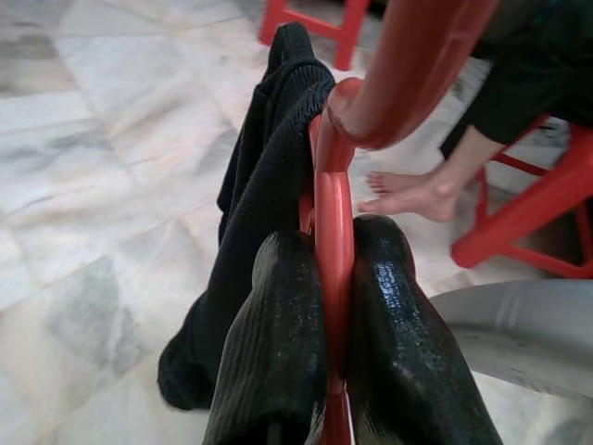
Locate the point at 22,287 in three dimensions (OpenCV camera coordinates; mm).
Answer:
(-562, 134, 746)

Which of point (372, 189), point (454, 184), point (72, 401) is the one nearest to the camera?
point (72, 401)

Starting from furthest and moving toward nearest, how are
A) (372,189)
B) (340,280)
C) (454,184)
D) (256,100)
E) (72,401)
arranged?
(372,189) > (454,184) > (72,401) > (256,100) > (340,280)

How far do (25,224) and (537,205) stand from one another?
1149mm

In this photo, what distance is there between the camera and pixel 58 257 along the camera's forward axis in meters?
0.789

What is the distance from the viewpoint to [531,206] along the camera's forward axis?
0.867 m

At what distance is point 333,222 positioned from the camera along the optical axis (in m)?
0.078

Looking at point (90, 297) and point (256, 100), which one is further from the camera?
point (90, 297)

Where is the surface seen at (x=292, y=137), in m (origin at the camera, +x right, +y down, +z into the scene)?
(-0.003, -0.025, 0.110)

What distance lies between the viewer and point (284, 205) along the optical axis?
0.402 feet

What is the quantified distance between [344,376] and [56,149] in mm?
1057

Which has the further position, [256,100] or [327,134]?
[256,100]

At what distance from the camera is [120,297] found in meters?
0.779

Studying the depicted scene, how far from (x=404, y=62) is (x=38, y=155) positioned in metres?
1.072

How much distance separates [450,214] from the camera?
916 mm

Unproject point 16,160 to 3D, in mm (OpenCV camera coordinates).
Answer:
(-674, -143, 874)

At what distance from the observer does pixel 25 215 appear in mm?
818

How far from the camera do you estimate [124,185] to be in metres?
0.902

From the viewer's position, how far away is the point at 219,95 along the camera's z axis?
111.4 cm

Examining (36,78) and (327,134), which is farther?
(36,78)

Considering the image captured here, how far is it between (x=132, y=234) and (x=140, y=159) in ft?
0.688

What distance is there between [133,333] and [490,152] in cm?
84.8

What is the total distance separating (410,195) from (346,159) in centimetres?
85.7
